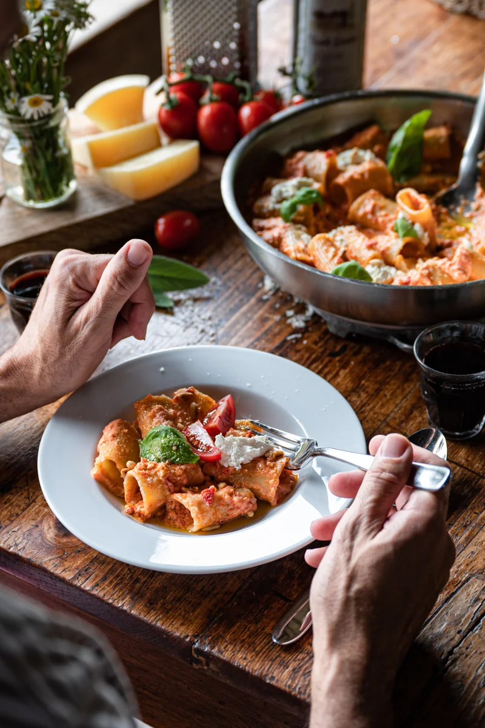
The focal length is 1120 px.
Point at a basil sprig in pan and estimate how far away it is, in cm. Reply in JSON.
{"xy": [407, 147], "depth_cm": 114.8}
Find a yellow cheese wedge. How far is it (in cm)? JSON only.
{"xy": [154, 170], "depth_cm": 116.6}
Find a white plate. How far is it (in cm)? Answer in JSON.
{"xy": [217, 378], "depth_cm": 95.1}
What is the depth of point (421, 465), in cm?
76.9
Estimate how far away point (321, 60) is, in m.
1.309
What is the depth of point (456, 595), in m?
0.821
